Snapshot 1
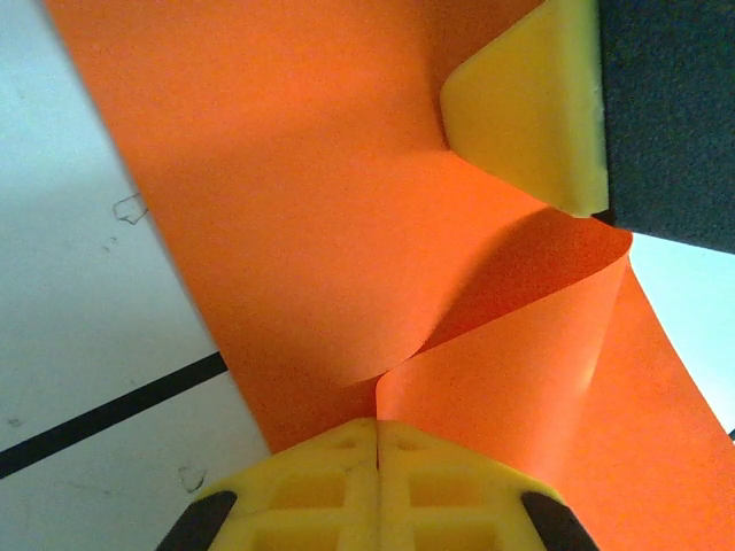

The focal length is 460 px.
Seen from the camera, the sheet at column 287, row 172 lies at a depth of 8 cm.
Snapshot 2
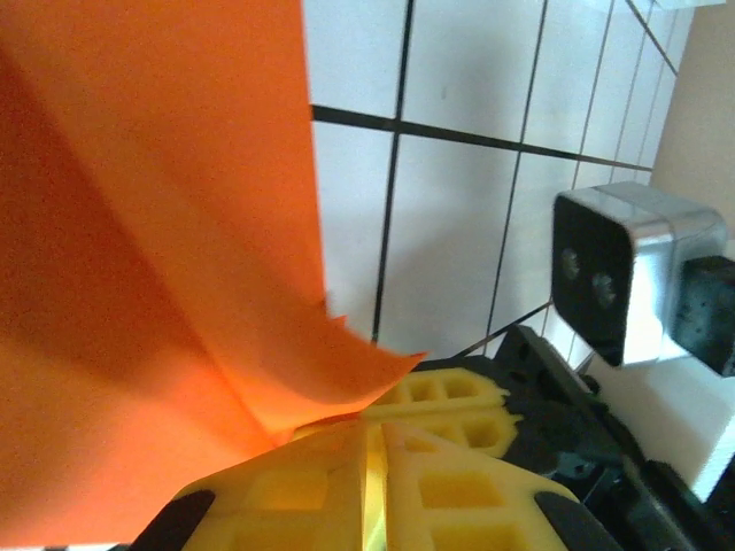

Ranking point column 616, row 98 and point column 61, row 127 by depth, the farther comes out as point column 616, row 98.
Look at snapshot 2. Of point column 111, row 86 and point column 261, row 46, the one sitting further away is point column 261, row 46.
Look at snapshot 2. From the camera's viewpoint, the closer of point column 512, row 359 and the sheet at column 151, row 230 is the sheet at column 151, row 230.
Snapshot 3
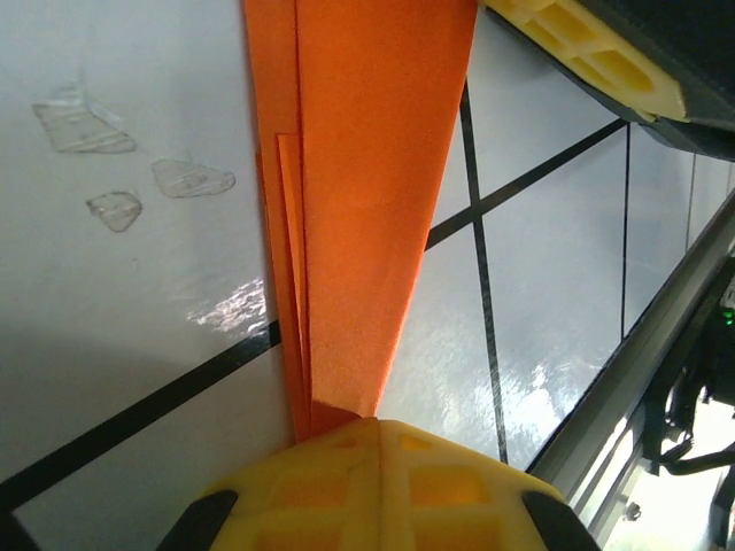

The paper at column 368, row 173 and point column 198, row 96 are 3 cm apart.
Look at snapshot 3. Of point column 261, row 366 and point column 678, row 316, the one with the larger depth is point column 678, row 316.
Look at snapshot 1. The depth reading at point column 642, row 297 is 13 cm.
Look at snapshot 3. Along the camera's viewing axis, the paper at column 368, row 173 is 8 cm out.
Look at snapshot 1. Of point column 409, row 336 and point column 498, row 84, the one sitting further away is point column 409, row 336.
